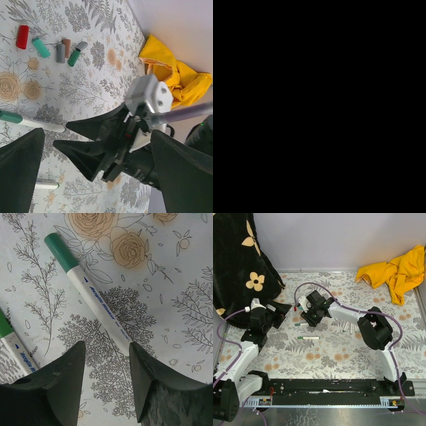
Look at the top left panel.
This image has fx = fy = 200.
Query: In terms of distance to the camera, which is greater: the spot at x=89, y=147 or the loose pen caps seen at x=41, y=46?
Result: The loose pen caps seen at x=41, y=46
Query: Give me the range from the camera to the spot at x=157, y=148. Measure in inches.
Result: ~5.2in
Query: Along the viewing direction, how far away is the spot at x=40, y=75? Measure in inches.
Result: ~11.8in
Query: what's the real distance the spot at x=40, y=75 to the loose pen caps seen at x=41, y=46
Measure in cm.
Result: ~4.2cm
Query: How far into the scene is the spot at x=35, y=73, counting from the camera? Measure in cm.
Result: ~29.3cm
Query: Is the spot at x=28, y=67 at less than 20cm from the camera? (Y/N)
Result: N
